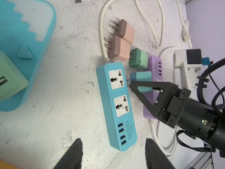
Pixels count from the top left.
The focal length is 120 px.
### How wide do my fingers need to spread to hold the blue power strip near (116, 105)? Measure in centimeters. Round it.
6

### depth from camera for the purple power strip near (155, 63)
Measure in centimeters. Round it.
33

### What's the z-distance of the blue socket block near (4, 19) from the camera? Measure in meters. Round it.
0.13

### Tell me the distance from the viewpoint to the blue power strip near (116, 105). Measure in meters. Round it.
0.23

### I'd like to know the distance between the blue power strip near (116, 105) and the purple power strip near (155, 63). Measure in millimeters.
171

